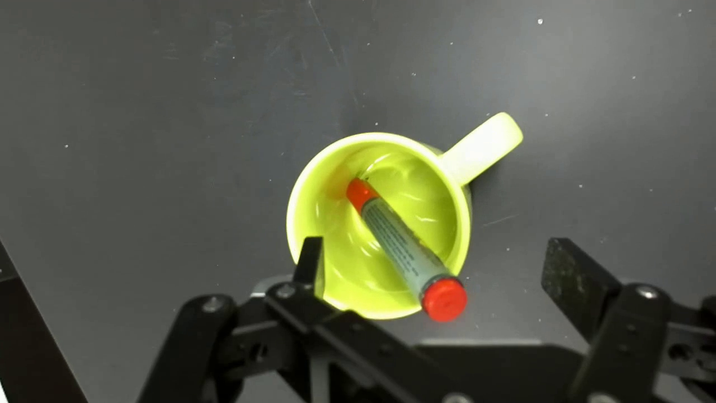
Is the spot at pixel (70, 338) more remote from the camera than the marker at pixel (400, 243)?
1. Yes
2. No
1.
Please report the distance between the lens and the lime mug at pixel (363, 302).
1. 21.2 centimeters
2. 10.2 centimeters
1.
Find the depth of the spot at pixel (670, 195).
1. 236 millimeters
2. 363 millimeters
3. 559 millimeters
1.
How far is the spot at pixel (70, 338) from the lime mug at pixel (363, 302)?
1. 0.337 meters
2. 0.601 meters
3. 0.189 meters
1.
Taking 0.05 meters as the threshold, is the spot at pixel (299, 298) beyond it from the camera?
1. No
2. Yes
2.
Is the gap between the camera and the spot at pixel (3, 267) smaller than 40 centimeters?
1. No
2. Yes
1.
